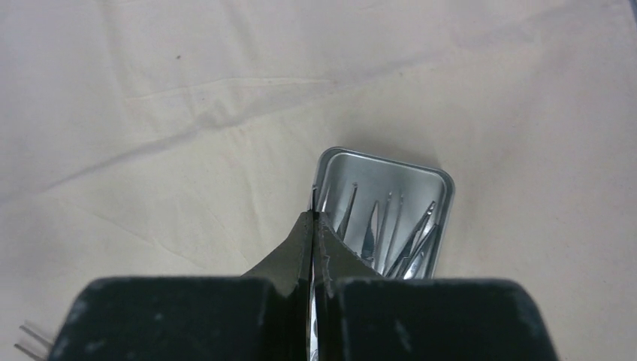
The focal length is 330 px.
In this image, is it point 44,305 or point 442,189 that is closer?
point 442,189

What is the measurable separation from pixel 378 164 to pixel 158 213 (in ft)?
0.612

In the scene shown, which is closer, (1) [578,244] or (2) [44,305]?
(1) [578,244]

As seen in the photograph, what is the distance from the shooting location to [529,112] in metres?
0.211

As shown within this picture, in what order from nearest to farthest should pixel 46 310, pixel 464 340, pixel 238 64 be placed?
pixel 464 340
pixel 238 64
pixel 46 310

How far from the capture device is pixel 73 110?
29.8 cm

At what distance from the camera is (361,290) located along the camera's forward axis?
0.109ft

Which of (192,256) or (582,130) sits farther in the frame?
(192,256)

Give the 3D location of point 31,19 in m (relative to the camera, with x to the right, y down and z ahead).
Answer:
(-0.275, -0.157, 0.312)

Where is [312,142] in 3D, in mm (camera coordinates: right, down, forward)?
(-4, -29, 244)

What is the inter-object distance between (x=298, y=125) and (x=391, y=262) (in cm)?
12.1

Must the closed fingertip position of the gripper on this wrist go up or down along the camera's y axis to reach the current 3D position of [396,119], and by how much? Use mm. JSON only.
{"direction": "up", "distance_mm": 61}

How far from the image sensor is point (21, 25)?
0.315m

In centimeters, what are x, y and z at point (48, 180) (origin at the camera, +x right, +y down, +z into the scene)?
(-25.4, -0.2, 30.4)

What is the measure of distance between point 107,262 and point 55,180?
9.6 centimetres

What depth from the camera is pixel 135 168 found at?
0.921 ft

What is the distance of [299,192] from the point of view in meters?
0.246

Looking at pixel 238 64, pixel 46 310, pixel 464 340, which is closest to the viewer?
pixel 464 340

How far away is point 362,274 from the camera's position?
0.077m

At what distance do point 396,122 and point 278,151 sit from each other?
91 millimetres

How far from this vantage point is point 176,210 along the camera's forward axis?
27.0 centimetres

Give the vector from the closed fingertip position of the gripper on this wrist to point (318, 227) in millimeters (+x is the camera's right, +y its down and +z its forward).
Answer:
(2, 0, -30)

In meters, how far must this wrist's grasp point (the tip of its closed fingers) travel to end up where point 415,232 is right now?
0.104

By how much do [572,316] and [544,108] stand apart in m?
0.133

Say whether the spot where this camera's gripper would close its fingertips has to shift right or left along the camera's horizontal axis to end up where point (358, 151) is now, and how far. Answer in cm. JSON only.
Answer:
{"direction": "right", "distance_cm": 3.2}

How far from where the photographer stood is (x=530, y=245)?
20.8cm

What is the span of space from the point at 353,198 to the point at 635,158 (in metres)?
0.174
